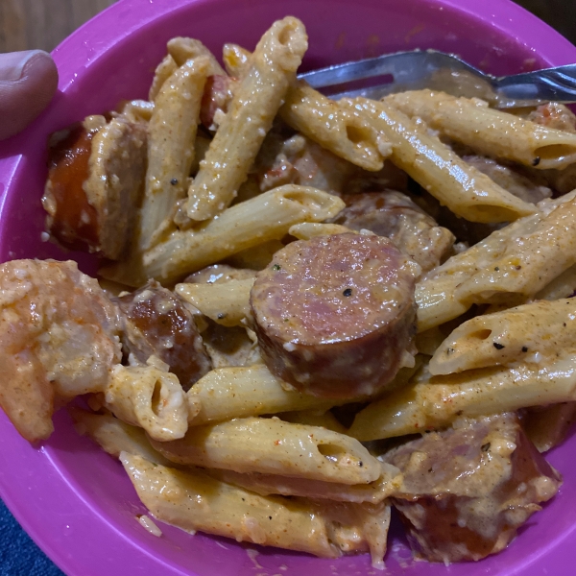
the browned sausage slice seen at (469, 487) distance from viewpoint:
15.2 cm.
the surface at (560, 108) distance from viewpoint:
18.3 cm.
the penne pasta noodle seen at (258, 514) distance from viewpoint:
15.7 cm.
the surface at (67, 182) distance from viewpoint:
16.9 cm.
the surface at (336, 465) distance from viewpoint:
14.9 cm.
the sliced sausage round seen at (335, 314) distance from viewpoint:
15.0 cm.
